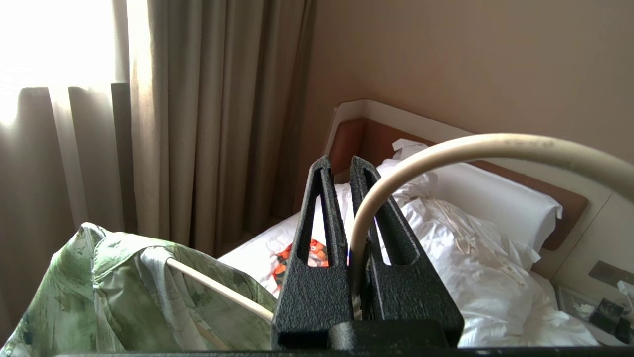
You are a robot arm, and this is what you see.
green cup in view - No
sensor-to-headboard at (356, 139) distance - 176 cm
the point at (199, 118) depth - 171 cm
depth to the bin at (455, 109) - No bin in this image
